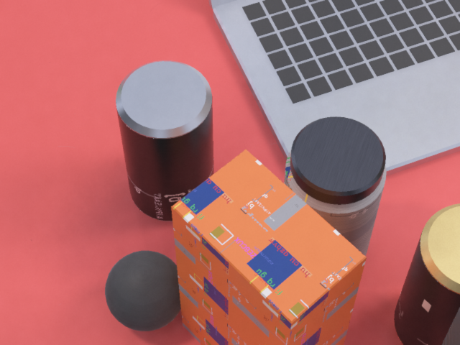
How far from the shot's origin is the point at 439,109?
798mm

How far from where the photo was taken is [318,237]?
554mm

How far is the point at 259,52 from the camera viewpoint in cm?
82.9

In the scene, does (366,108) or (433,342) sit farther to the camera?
(366,108)

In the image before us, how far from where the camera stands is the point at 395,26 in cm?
84.3

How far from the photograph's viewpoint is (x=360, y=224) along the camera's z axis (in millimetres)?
663

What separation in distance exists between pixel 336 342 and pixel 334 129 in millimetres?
139

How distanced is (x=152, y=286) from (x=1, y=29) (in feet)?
1.031

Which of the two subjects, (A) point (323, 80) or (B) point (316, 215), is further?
(A) point (323, 80)

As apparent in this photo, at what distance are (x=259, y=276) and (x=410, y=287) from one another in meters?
0.148

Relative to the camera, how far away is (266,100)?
80.3cm

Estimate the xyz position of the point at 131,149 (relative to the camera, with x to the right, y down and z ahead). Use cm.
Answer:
(-6.8, -1.6, 68.3)

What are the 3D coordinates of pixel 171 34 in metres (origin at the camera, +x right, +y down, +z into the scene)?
(-0.051, -0.120, 0.855)

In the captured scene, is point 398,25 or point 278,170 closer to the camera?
point 278,170

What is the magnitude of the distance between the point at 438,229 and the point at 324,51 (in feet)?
0.855

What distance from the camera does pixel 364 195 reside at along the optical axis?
25.01 inches

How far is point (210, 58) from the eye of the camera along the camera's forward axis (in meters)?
0.841
